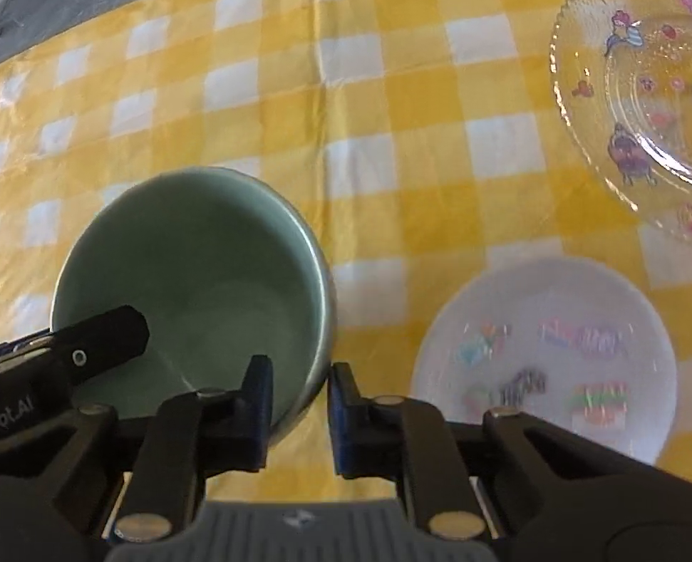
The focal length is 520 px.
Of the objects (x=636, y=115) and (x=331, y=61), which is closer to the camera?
(x=636, y=115)

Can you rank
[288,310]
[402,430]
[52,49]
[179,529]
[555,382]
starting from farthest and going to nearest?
[52,49], [555,382], [288,310], [402,430], [179,529]

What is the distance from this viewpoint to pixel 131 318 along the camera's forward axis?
0.155 m

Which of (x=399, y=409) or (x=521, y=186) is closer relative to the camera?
(x=399, y=409)

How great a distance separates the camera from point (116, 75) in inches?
10.96

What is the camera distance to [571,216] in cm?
19.5

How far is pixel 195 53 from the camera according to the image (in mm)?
264

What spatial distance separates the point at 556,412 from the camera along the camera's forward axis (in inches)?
7.07

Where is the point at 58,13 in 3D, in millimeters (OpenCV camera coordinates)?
(-629, -587, 947)

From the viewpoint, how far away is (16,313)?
0.260 metres

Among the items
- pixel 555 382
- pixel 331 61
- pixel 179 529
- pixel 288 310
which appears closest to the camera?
pixel 179 529

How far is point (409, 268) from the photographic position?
0.683 feet

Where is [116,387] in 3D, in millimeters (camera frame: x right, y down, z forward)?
(-72, 35, 157)

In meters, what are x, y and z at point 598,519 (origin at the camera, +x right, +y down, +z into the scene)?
(0.033, 0.031, 0.059)

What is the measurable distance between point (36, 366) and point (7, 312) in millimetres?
180

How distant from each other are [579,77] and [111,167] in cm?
23.6

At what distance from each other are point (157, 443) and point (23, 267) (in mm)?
245

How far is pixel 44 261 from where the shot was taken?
10.29 inches

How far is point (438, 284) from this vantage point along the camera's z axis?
20.4cm

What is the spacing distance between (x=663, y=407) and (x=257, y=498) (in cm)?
15.9

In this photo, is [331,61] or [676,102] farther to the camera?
[331,61]

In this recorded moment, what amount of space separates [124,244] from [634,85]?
0.698 feet

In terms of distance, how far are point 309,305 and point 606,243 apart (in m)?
0.118
